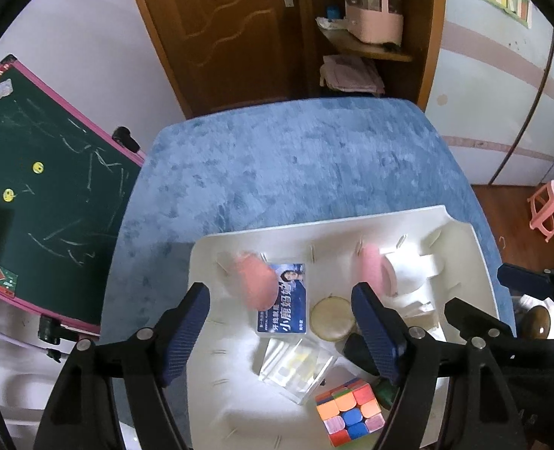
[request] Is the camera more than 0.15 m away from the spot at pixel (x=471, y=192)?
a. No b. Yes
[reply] b
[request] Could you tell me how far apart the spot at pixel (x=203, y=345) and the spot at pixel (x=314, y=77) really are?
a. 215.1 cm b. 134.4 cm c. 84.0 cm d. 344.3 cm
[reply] b
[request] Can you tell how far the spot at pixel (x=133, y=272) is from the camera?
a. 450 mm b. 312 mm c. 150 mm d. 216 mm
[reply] b
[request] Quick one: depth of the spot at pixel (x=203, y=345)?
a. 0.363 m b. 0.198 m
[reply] b
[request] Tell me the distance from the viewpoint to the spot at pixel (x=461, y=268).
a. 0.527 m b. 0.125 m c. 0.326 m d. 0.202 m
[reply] d
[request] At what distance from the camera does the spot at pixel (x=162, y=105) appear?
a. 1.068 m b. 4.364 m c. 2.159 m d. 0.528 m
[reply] a
